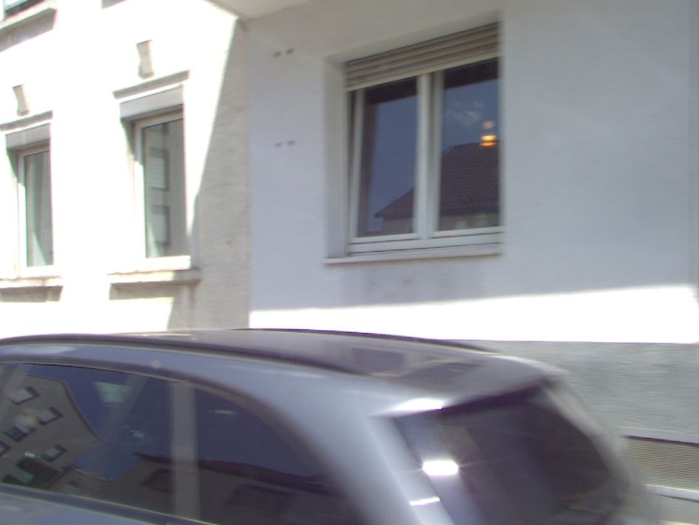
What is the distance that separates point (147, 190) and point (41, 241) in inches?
101

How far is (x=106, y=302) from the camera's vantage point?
7747 millimetres

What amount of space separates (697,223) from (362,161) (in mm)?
2907

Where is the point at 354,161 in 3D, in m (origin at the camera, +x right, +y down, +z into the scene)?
(0.05, -0.88, 6.19)

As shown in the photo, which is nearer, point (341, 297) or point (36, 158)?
point (341, 297)

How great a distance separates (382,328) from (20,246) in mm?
5904

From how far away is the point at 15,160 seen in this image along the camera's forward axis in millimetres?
9071

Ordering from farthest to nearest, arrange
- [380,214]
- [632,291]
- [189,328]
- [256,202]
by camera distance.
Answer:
[380,214]
[189,328]
[256,202]
[632,291]

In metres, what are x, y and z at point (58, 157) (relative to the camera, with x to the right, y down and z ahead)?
(-3.55, -1.22, 8.34)

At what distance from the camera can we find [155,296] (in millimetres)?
7268

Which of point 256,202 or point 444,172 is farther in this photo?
point 256,202

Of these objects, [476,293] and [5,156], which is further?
[5,156]

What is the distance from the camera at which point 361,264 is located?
5.66m

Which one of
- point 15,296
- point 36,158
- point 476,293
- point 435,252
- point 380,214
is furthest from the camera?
point 36,158

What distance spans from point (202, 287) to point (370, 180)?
2.09 meters

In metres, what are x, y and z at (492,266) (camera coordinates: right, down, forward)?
(1.08, 0.03, 5.02)

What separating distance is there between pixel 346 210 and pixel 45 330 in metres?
4.62

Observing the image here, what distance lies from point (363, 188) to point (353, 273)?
98 cm

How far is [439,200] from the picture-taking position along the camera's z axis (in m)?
5.65

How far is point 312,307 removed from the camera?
5.96m

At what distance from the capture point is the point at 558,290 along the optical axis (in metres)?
4.70

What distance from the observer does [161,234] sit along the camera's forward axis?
8.10 m

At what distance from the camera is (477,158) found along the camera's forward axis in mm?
5395
